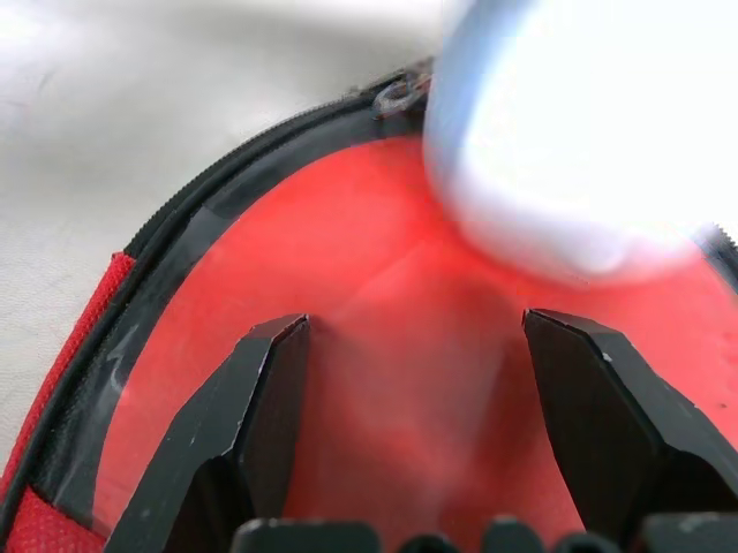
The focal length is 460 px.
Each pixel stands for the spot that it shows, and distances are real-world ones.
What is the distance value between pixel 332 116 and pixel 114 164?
2.65 inches

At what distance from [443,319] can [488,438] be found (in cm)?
2.8

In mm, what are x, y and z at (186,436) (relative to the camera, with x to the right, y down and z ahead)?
(-24, 22, 62)

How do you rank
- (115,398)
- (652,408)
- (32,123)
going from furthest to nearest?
1. (32,123)
2. (115,398)
3. (652,408)

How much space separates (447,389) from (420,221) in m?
0.04

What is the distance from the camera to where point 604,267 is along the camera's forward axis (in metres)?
0.11

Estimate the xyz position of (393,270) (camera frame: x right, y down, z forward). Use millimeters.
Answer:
(8, -1, 112)

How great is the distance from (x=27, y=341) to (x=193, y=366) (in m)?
0.05

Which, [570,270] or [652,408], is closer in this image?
[652,408]

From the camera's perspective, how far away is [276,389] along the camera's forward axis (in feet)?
0.24

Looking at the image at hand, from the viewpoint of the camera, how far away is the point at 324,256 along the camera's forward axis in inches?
4.40

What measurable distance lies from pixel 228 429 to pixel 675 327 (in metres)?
0.11

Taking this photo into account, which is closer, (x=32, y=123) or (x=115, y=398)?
(x=115, y=398)

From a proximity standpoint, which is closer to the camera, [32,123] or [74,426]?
[74,426]

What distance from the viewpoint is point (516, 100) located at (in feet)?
0.29

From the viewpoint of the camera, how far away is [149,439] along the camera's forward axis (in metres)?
0.09

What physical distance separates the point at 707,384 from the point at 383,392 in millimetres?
82

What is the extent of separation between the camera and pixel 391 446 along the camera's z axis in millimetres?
94

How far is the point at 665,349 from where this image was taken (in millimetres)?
112

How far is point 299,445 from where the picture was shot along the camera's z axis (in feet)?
0.30

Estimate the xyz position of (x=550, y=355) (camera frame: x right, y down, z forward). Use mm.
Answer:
(36, 15, 87)

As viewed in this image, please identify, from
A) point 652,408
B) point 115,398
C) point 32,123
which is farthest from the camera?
point 32,123

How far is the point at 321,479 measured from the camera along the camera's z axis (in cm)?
9.0
